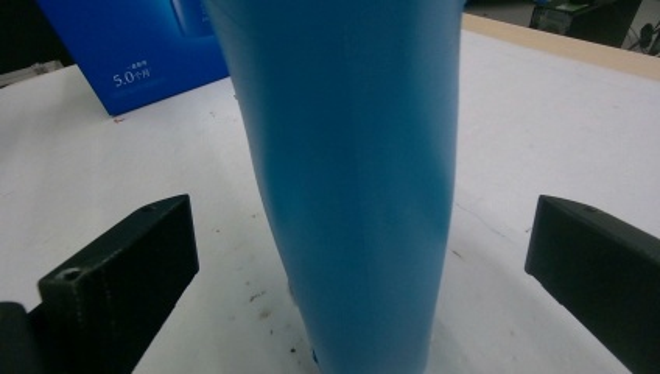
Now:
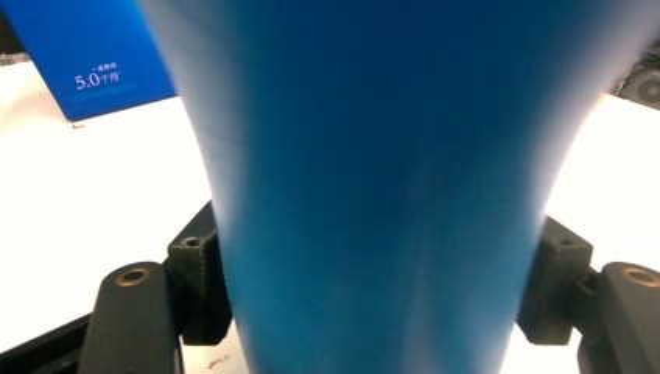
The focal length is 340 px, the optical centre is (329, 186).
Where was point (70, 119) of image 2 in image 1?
[112, 114]
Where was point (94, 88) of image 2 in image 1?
[129, 84]
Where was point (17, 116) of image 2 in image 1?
[66, 115]
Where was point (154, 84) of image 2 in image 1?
[179, 77]
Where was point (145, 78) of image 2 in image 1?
[172, 72]
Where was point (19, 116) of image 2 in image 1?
[68, 115]
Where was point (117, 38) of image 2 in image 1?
[145, 37]
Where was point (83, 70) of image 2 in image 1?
[119, 70]
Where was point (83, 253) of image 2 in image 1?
hidden
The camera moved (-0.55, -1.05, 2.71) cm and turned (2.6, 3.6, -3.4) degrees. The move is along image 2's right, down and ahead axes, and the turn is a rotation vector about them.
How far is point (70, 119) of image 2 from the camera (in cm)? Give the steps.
In image 1: (112, 114)
Lens distortion: small
Without the rotation = (112, 114) rotated by (-2.6, -3.6, 3.4) degrees = (87, 113)
Parallax in x = 87 - 70 = 17 px
Pixels from centre = 87 - 329 = -242 px
Depth = (focal length · move right - pixels from centre · move ahead) / parallax = (340 · (-0.55) - (-242) · 2.71) / 17 = (-187 - (-655.82)) / 17 = 468.82 / 17 = 27.6 cm
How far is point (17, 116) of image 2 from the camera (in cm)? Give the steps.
In image 1: (66, 115)
Lens distortion: small
Without the rotation = (66, 115) rotated by (-2.6, -3.6, 3.4) degrees = (37, 111)
Parallax in x = 37 - 17 = 20 px
Pixels from centre = 37 - 329 = -292 px
Depth = (focal length · move right - pixels from centre · move ahead) / parallax = (340 · (-0.55) - (-292) · 2.71) / 20 = (-187 - (-791.32)) / 20 = 604.32 / 20 = 30.2 cm
